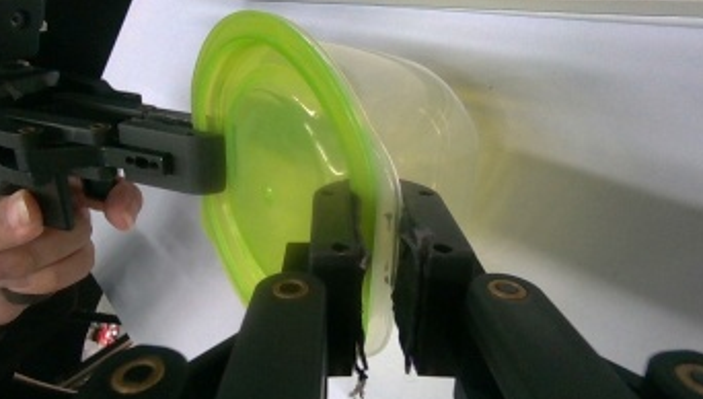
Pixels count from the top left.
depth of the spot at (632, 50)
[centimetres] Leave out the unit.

14.4

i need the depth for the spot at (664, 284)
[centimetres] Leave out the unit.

12.7

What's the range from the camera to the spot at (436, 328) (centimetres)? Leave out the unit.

7.8

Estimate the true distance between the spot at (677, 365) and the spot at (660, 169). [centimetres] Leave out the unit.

9.5

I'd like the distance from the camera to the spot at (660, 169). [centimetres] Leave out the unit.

13.3

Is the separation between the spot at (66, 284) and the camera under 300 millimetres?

Yes

